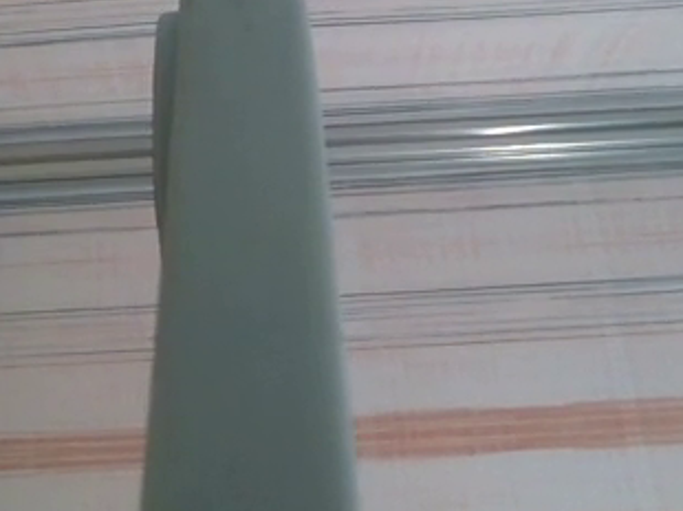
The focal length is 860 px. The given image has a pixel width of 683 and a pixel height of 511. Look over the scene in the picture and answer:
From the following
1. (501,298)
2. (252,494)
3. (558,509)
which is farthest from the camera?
(501,298)

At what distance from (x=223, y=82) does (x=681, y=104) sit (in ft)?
2.552

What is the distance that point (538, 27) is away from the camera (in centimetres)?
66.9

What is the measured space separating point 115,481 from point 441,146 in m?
0.400

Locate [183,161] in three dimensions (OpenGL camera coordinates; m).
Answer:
(-0.015, 0.009, -0.082)

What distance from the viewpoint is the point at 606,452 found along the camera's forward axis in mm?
720

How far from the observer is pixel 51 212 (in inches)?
29.31

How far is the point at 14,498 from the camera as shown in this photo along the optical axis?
65.9 cm

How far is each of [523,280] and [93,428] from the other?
1.256 ft

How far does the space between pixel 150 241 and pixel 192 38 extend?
67.2cm

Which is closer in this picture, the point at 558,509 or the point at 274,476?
the point at 274,476

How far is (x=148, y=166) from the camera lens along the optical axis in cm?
74.5

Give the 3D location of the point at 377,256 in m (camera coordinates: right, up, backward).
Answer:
(0.030, -0.001, -0.759)

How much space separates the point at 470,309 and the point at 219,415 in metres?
0.691

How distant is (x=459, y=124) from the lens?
2.539 feet

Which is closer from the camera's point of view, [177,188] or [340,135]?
[177,188]

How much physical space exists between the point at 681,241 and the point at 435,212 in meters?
0.214

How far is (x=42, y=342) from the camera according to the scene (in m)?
0.704

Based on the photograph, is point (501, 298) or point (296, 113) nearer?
point (296, 113)

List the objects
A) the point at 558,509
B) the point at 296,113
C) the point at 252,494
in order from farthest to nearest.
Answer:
the point at 558,509 > the point at 296,113 > the point at 252,494

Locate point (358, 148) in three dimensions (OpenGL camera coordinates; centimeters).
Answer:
(1.3, 9.5, -77.3)

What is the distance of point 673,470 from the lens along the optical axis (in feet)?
2.362

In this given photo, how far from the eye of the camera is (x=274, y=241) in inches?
3.10
